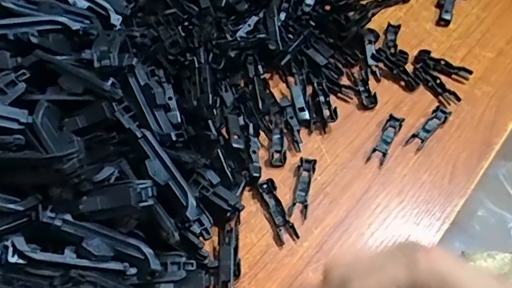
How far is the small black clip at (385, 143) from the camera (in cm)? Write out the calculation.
Edge pixels: (391, 113), (366, 162)
Actual size ≈ 4.8 cm
Apparent size = √((391 − 366)² + (162 − 113)²) = 55 px
Focal length ≈ 420 px
Depth = focal length × actual size ÷ apparent size = 420 × 4.8 ÷ 55 = 36.7 cm
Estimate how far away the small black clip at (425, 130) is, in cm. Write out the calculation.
Edge pixels: (441, 105), (406, 145)
Actual size ≈ 4.6 cm
Apparent size = √((441 − 406)² + (145 − 105)²) = 53 px
Depth = focal length × actual size ÷ apparent size = 420 × 4.6 ÷ 53 = 36.5 cm
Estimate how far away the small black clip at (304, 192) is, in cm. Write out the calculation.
Edge pixels: (314, 158), (303, 219)
Actual size ≈ 5.0 cm
Apparent size = √((314 − 303)² + (219 − 158)²) = 62 px
Depth = focal length × actual size ÷ apparent size = 420 × 5.0 ÷ 62 = 33.9 cm
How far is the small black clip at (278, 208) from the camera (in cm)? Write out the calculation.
Edge pixels: (266, 179), (294, 241)
Actual size ≈ 5.3 cm
Apparent size = √((294 − 266)² + (241 − 179)²) = 68 px
Depth = focal length × actual size ÷ apparent size = 420 × 5.3 ÷ 68 = 32.7 cm
